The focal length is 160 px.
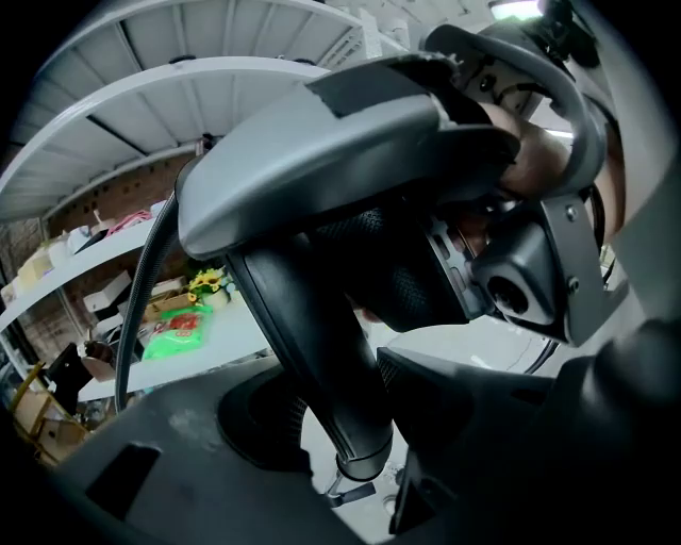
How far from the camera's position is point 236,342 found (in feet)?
1.655

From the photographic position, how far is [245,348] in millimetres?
492

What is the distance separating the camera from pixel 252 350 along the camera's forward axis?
48.9 centimetres

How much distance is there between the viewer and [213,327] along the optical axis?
0.528 meters

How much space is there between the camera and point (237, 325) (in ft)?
1.827

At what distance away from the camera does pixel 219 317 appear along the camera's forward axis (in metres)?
0.567

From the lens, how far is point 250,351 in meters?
0.484
